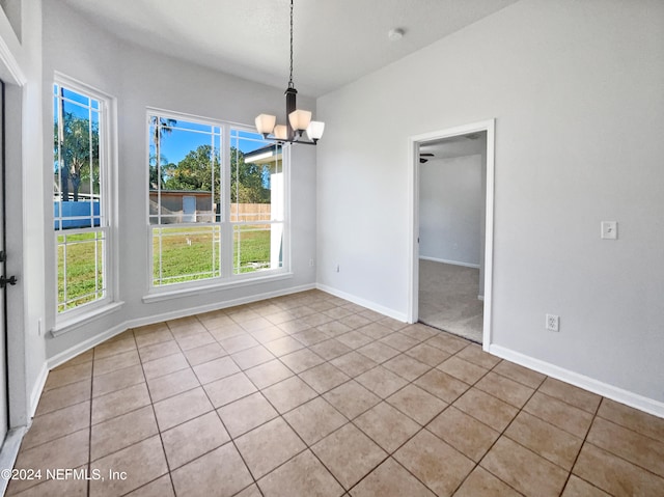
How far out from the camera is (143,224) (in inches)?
137

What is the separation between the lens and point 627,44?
2.06 metres

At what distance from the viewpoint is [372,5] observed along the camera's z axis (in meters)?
2.59

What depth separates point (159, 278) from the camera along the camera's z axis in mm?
3703

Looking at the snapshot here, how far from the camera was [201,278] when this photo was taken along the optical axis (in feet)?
13.3

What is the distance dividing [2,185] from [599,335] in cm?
404

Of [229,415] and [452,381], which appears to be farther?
[452,381]

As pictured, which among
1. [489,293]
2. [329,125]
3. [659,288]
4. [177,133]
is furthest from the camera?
[329,125]

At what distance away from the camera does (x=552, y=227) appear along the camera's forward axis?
8.11 ft

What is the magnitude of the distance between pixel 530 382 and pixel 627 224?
4.40 feet

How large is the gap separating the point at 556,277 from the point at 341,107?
3392 mm

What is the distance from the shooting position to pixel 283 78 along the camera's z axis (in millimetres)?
4055

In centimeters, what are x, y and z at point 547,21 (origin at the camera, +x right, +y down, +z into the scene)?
(167, -177, 239)

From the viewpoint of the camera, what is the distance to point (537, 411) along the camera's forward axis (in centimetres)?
207

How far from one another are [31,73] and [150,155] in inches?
57.2

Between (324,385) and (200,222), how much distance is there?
266cm

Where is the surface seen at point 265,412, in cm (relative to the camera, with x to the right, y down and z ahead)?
(-45, 110, 206)

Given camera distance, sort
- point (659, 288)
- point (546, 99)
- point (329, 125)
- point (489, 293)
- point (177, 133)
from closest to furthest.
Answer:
1. point (659, 288)
2. point (546, 99)
3. point (489, 293)
4. point (177, 133)
5. point (329, 125)

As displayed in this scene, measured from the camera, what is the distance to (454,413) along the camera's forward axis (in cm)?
205

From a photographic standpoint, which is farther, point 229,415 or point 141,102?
point 141,102

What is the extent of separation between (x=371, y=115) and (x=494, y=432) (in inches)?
140

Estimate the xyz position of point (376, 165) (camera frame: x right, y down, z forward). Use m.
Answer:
(0.57, -1.07, 3.97)

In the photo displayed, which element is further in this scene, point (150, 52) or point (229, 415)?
point (150, 52)
